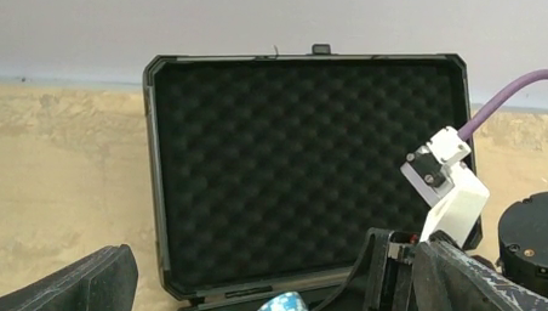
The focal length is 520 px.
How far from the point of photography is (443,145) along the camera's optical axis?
321 mm

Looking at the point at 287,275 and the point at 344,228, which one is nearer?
the point at 287,275

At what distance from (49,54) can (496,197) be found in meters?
0.606

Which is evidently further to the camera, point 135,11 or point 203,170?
point 135,11

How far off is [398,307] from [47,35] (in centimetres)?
54.7

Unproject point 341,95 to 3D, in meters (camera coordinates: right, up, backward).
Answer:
(0.068, 0.060, -0.519)

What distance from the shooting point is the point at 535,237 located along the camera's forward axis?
0.749ft

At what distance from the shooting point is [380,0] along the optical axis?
0.676m

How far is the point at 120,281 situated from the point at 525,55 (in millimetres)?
791

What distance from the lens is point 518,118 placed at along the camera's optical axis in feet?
2.656

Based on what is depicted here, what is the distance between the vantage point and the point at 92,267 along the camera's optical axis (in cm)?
12.2

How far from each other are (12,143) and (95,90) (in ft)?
0.411

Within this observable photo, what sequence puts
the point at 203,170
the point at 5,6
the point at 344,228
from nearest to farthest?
the point at 203,170, the point at 344,228, the point at 5,6

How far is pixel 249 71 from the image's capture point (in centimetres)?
48.9

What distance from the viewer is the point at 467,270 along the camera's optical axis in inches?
4.49

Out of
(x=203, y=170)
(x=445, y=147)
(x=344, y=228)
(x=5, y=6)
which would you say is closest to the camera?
(x=445, y=147)

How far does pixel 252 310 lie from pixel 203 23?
0.378 meters

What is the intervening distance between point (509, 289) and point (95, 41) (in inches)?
25.59

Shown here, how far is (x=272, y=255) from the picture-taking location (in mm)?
486

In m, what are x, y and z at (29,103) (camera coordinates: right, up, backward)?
(-0.292, 0.061, -0.641)

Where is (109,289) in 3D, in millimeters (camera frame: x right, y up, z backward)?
(-40, -33, -130)

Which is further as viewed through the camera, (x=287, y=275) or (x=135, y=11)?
(x=135, y=11)

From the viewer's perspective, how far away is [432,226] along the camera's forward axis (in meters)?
0.313
